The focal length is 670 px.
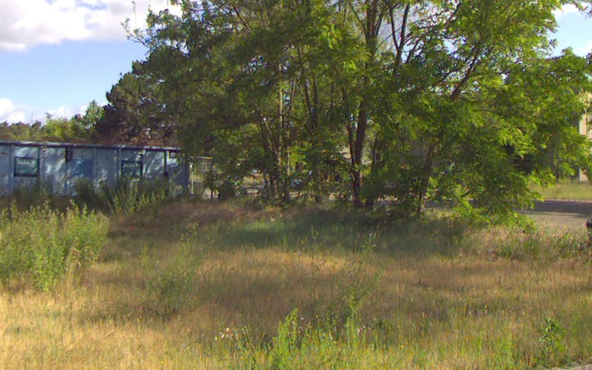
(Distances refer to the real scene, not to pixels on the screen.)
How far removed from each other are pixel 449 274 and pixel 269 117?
27.4 ft

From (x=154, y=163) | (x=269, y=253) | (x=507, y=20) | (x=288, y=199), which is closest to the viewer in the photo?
(x=269, y=253)

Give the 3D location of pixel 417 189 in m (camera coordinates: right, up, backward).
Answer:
(2.47, -0.08, -14.10)

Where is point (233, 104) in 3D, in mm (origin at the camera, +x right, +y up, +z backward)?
(-1481, 1800, -15499)

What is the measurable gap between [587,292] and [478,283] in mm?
1308

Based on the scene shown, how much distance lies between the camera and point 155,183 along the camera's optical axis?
53.8 ft

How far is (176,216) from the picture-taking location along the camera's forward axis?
46.8ft

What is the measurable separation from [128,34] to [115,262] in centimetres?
1164

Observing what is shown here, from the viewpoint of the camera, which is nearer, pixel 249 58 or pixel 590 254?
pixel 590 254

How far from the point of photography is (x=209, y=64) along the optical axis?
16.5m

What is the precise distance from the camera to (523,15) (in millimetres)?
10536

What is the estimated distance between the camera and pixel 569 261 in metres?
10.2

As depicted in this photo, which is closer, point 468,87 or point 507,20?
point 507,20

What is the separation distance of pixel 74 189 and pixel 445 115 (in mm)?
9647

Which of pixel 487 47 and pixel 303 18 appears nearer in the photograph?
pixel 487 47

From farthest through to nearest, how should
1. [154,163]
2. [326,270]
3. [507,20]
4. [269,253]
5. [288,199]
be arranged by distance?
[154,163] → [288,199] → [507,20] → [269,253] → [326,270]

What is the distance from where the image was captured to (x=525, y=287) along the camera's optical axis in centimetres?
853

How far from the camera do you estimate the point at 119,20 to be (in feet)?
64.1

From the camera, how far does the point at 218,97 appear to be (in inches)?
554

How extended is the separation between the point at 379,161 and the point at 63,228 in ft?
24.3

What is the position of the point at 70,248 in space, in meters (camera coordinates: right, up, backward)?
(-2.58, -0.70, -7.47)

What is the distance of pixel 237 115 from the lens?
1591cm

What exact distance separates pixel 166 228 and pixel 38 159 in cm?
647
